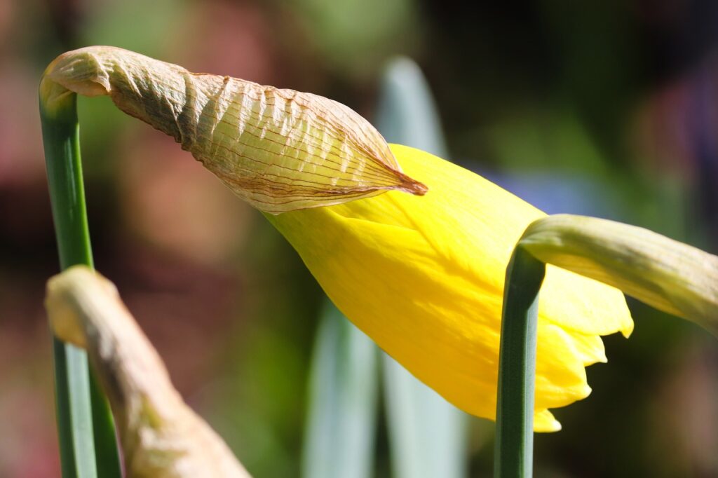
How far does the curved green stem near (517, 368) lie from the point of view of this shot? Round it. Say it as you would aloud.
fifteen centimetres
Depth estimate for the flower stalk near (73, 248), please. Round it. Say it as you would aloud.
sixteen centimetres
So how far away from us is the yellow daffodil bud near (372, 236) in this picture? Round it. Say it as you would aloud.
seventeen centimetres
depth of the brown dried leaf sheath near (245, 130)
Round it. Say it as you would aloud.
sixteen centimetres
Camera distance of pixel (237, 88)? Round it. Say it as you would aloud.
sixteen centimetres
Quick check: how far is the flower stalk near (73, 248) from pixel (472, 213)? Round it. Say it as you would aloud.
five centimetres
